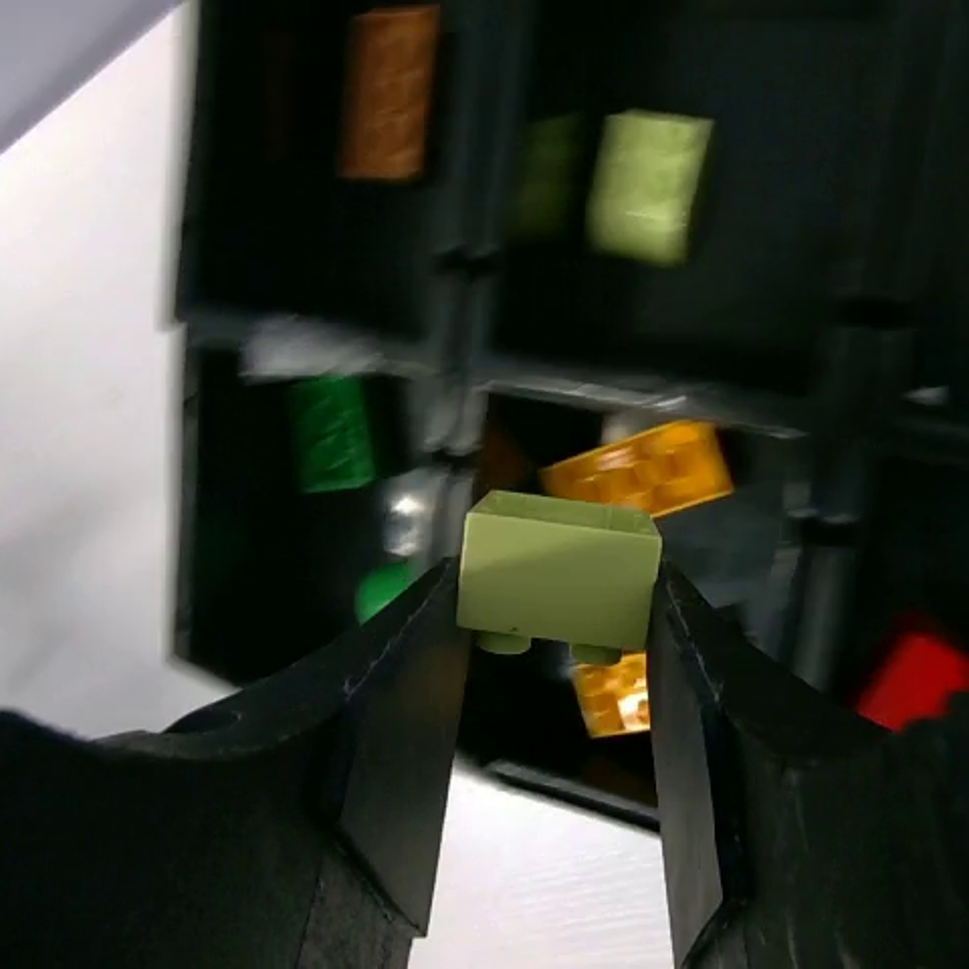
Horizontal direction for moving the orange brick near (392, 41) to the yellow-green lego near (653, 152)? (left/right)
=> right
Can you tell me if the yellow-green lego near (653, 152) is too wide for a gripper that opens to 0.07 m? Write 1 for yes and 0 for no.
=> 0
